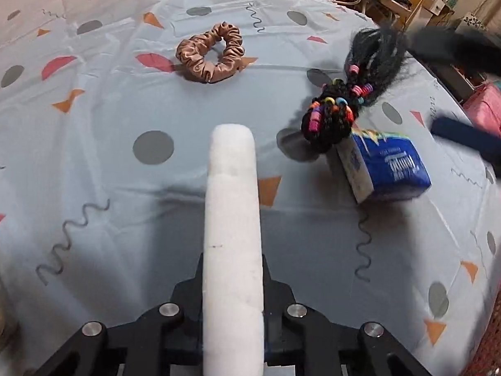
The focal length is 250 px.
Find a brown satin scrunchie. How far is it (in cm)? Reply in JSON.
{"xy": [211, 52], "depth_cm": 21.5}
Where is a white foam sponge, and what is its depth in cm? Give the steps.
Pixel: (232, 237)
Edges: (203, 262), (262, 262)
Span in pixels = 262 - 203 = 59 px
Physical span ≈ 1.8 cm
Distance from the camera = focal length · physical span / span in pixels = 250 · 1.8 / 59 = 7.6 cm
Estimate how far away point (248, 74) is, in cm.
21.0
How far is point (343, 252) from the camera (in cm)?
14.8
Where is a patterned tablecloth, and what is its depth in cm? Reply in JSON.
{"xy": [89, 155], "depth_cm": 14.6}
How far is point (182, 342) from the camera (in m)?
0.065
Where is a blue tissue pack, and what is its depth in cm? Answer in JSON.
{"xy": [385, 171], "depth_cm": 15.1}
